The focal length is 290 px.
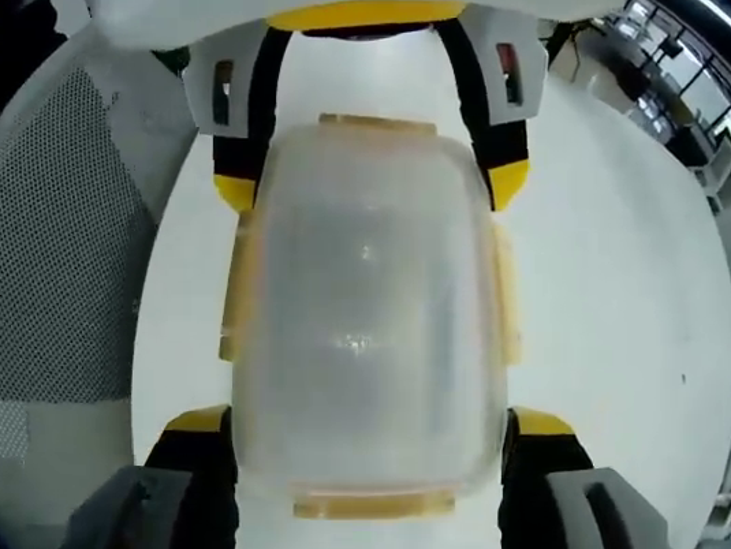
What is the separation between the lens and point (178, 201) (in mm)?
193

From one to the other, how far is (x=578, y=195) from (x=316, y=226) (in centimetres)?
26.4

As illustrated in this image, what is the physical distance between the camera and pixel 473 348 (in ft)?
0.56

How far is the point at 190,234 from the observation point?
0.18 m

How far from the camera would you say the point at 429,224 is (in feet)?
0.65

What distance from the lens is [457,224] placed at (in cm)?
19.6

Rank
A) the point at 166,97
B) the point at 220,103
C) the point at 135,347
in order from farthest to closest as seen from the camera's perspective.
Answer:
the point at 166,97, the point at 135,347, the point at 220,103

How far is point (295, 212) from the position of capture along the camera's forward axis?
0.19 metres

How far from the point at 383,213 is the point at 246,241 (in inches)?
3.72

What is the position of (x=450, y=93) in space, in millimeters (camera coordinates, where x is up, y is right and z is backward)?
(197, 91, -260)

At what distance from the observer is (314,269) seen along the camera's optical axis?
0.607 feet

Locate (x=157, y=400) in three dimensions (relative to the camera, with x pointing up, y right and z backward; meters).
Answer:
(-0.085, -0.141, -0.146)

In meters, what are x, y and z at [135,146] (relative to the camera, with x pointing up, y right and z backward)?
(0.113, -0.197, -0.173)

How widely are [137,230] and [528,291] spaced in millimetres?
323

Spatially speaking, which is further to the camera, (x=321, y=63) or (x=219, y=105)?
(x=321, y=63)

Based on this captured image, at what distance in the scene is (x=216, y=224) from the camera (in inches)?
7.43

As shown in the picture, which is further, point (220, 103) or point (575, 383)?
point (575, 383)

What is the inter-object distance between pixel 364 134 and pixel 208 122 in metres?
0.13

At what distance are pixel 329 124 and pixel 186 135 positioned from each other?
153 mm

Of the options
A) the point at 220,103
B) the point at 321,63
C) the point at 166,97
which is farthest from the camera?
the point at 321,63

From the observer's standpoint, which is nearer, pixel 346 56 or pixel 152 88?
pixel 152 88

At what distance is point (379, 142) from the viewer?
19.7 centimetres

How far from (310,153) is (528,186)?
191mm
